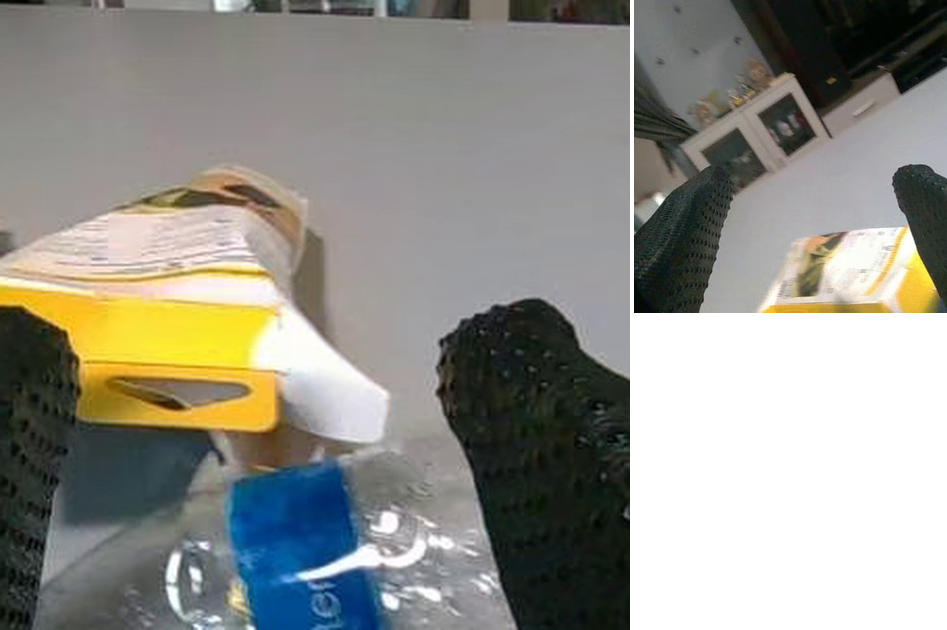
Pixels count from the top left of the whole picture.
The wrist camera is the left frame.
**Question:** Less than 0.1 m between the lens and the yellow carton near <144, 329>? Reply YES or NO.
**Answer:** NO

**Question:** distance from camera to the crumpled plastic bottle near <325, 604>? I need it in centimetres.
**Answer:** About 15.8 cm

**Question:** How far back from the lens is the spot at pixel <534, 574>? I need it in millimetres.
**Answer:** About 86 mm

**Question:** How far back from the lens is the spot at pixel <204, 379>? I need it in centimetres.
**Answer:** About 20.3 cm

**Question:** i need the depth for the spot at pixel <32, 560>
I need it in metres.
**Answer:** About 0.080 m

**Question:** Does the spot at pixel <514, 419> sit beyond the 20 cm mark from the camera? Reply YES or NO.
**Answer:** NO

